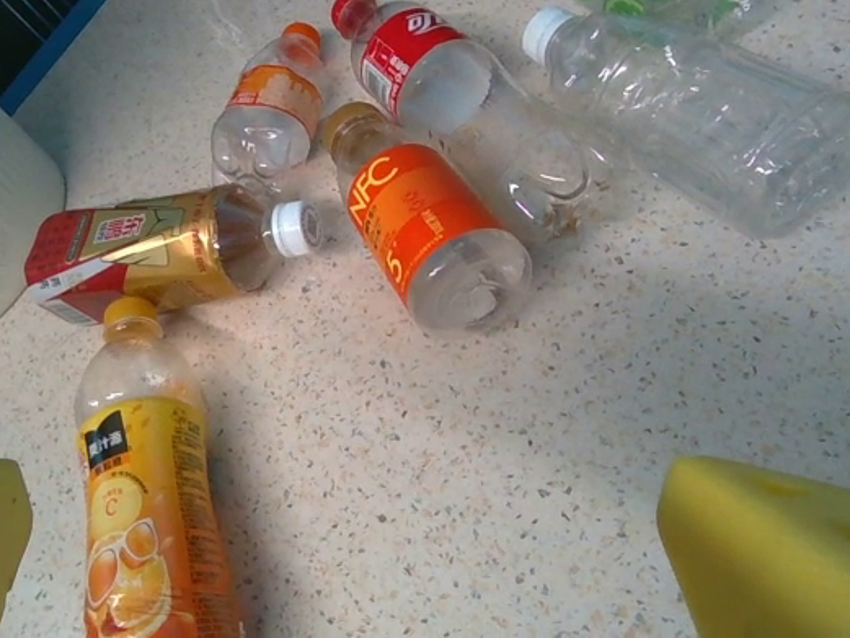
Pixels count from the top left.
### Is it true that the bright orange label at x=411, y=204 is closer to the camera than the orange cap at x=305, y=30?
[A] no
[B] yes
B

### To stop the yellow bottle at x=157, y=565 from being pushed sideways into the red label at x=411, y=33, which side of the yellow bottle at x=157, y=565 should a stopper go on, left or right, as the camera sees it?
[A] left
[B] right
B

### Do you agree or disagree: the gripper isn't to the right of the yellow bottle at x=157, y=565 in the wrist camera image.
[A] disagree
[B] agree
A

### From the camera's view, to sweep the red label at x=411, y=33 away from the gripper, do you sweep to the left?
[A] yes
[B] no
B

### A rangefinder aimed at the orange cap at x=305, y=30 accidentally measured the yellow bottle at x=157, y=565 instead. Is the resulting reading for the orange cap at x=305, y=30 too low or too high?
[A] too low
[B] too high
A

